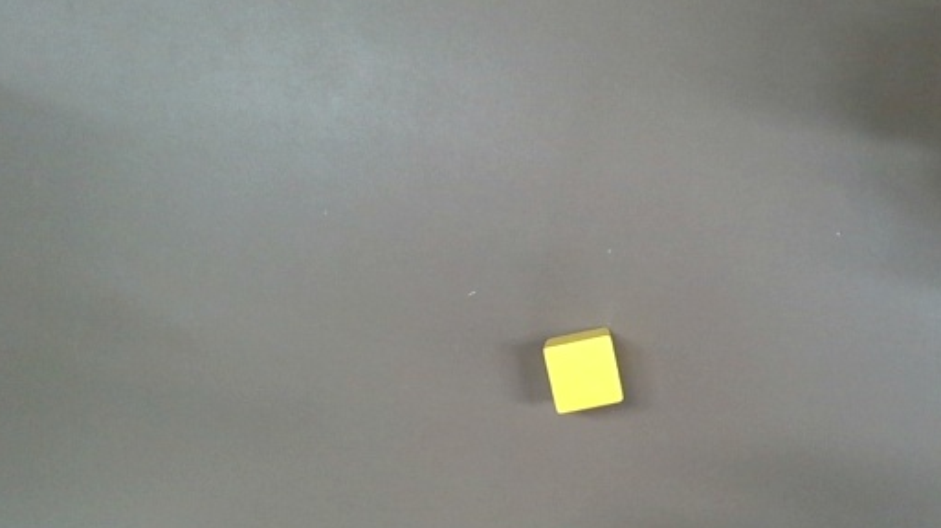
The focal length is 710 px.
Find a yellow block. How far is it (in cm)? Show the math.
Position in the image: (578, 360)
Endpoints: (575, 334), (591, 408)
Size in the image = sqrt((591 - 575)**2 + (408 - 334)**2) = 76 px
Real size ~ 5.4 cm
Distance = focal length * real size / size in the image = 710 * 5.4 / 76 = 50.4 cm
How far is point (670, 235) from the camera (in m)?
0.54
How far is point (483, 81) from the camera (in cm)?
53.7
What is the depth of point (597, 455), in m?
0.57
